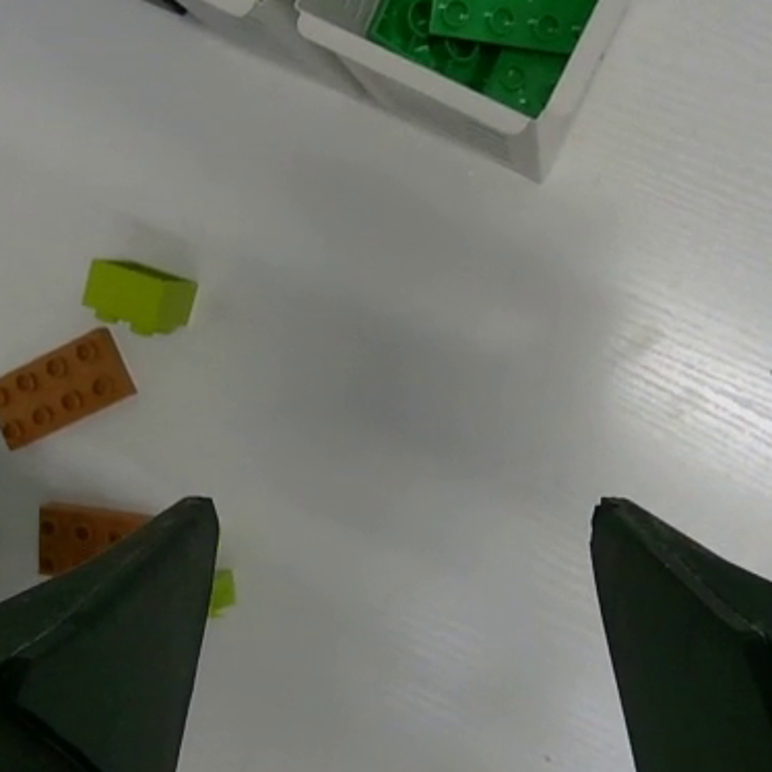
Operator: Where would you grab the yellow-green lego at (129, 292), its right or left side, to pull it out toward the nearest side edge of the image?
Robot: Left
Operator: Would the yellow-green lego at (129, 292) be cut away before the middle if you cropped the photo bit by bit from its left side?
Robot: Yes
